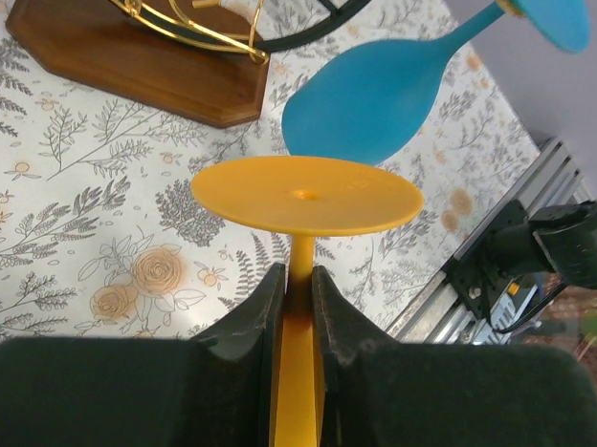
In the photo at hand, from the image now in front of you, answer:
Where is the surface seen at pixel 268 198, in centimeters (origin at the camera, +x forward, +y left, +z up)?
(11.2, 0.9, 0.8)

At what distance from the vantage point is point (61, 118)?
30.2cm

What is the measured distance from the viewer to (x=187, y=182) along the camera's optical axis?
1.098ft

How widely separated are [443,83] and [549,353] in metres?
0.587

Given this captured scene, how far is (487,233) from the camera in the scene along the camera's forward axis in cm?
48.6

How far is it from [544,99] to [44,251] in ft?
2.458

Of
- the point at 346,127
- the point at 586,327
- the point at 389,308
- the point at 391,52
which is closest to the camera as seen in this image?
the point at 391,52

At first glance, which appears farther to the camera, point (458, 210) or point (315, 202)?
point (458, 210)

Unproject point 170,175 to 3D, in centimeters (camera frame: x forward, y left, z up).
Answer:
(33.0, 11.3, 4.3)

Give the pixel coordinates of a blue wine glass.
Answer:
(364, 97)

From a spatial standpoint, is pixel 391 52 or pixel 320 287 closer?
pixel 320 287

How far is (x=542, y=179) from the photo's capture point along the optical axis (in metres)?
0.597

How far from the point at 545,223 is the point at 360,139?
0.284 meters

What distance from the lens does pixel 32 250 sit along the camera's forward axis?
270 mm

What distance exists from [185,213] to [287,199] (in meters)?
0.234

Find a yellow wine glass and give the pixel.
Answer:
(306, 195)

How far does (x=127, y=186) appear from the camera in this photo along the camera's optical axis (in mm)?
311

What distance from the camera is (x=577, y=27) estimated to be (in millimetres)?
161

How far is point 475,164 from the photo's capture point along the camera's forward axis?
52.7cm
